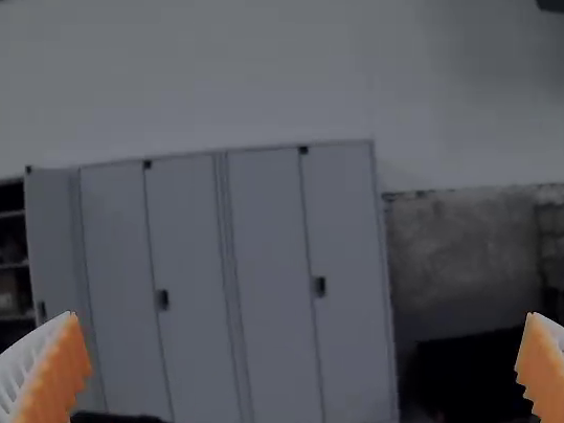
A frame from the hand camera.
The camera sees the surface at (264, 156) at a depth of 3.50 metres.
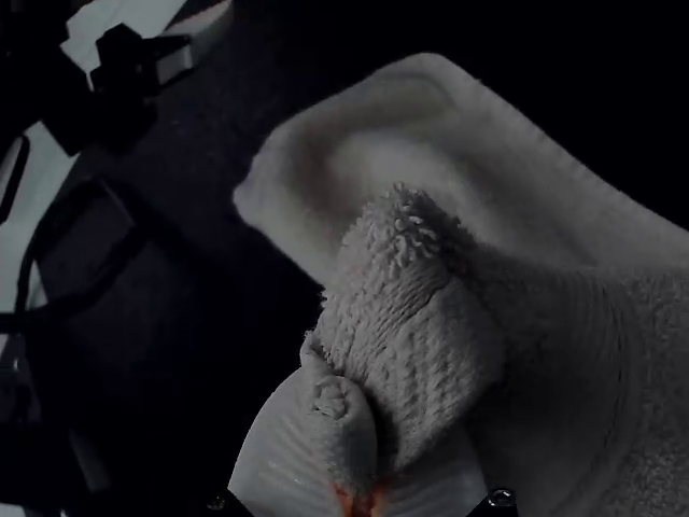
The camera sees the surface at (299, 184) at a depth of 0.27 metres.
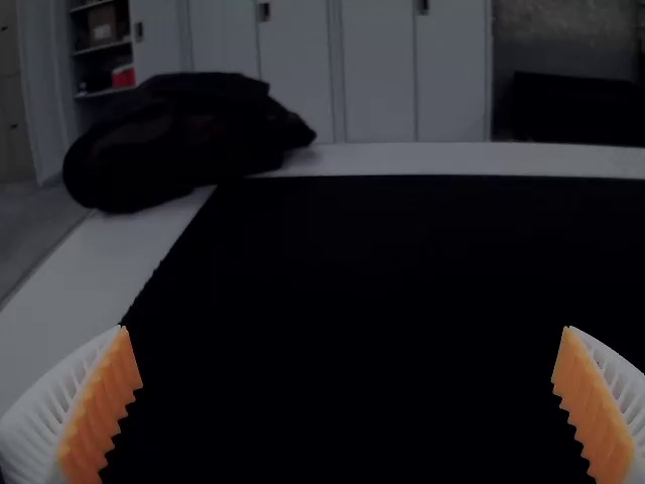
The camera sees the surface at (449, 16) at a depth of 3.05 metres.
